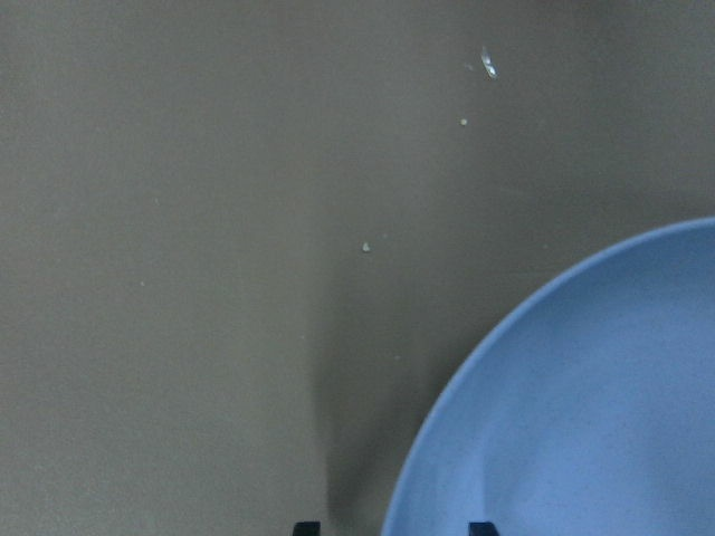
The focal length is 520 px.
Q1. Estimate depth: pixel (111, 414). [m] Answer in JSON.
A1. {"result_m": 0.159}

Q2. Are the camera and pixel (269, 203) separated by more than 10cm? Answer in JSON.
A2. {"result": true}

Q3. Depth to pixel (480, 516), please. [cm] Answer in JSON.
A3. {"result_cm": 16.6}

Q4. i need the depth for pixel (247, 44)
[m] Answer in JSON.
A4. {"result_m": 0.163}

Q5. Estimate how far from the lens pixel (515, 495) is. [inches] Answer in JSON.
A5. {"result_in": 6.6}

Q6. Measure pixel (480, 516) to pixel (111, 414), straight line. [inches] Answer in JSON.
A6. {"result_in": 4.7}

